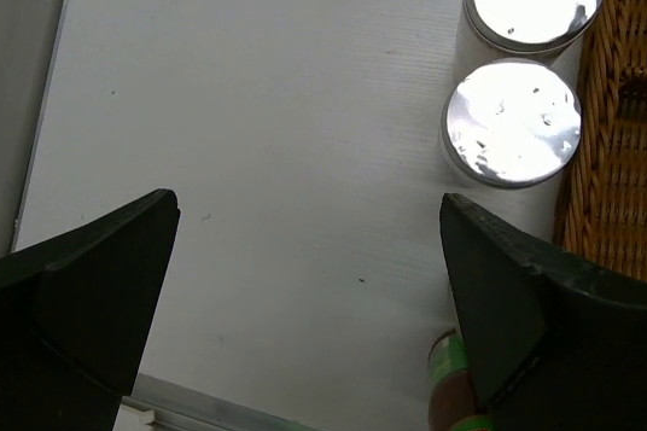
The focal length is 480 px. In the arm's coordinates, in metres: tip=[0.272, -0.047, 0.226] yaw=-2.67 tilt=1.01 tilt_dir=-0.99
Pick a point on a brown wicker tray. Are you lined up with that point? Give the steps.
Brown wicker tray: pixel (639, 192)
Where the gripper would land, going straight down: (367, 205)
Error right in the image ~ 0.186 m
Error up in the image ~ 0.008 m
Image right, in the arm's axes = (cos(yaw), sin(yaw)) = (cos(-2.67), sin(-2.67)) = (-0.891, -0.454)
Image up, in the arm's axes = (-sin(yaw), cos(yaw)) = (0.454, -0.891)
Move = error right * image right + error up * image up = 0.186 * (-0.891, -0.454) + 0.008 * (0.454, -0.891) = (-0.162, -0.092) m
Target = tip + move = (0.272, -0.047) + (-0.162, -0.092) = (0.110, -0.139) m
Length of the move = sqrt((-0.162)**2 + (-0.092)**2) = 0.186 m
Lined up (within 0.02 m)? 0.186 >= 0.02, so no
